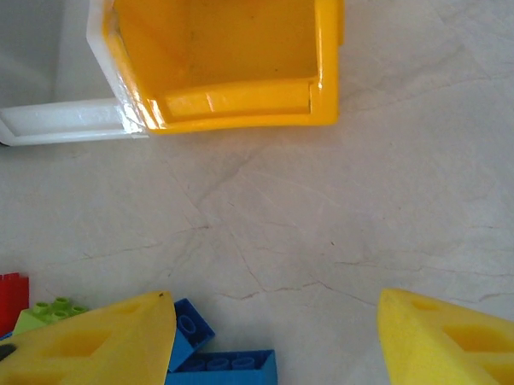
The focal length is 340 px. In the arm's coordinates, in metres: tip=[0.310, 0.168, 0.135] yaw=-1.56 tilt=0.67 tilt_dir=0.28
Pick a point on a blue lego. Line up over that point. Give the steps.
Blue lego: at (253, 367)
Going straight down, the gripper lands at: (315, 272)
Error right in the image ≈ -0.035 m
Error up in the image ≈ -0.051 m
Image right, in the arm's axes = (cos(yaw), sin(yaw)) = (cos(-1.56), sin(-1.56)) = (0.011, -1.000)
Image up, in the arm's axes = (-sin(yaw), cos(yaw)) = (1.000, 0.011)
Move = error right × image right + error up × image up = -0.035 × (0.011, -1.000) + (-0.051) × (1.000, 0.011) = (-0.051, 0.034) m
Goal = tip + move = (0.310, 0.168) + (-0.051, 0.034) = (0.259, 0.202) m
Length of the move = √((-0.051)² + 0.034²) = 0.061 m
Lined up already (within 0.02 m)? 0.061 ≥ 0.02, so no
